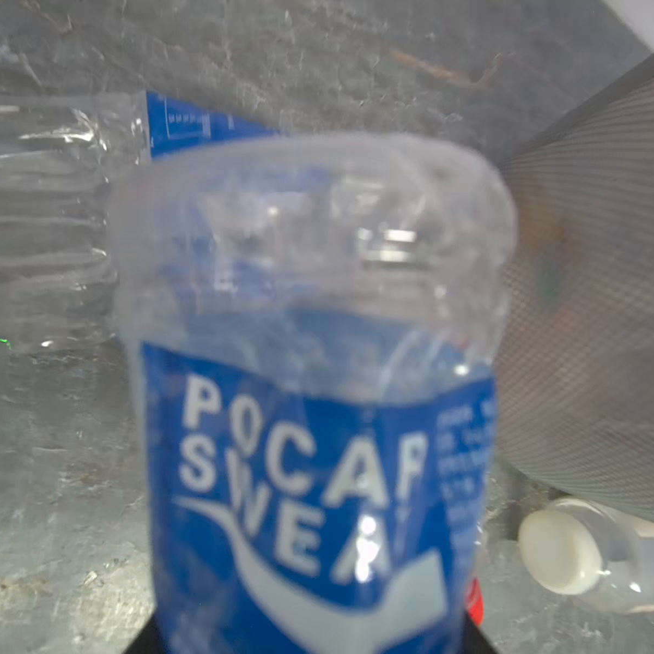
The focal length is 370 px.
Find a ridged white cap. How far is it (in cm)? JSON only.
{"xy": [557, 541], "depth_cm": 21.1}
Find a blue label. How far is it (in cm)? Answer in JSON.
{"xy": [252, 573], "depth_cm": 6.2}
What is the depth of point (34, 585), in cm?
14.9
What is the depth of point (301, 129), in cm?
21.7
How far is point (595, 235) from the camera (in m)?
0.147
